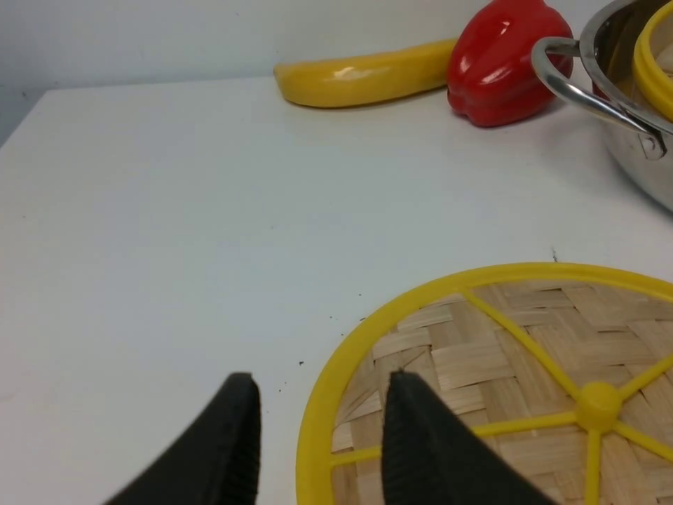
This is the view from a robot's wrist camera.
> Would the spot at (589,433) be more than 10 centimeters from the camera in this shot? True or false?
True.
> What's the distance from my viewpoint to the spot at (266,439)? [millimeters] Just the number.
267
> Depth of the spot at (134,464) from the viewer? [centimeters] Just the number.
26.0
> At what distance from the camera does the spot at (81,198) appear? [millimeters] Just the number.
417
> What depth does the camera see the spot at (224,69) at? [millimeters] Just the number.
544
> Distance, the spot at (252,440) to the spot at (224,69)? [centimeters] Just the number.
48.8
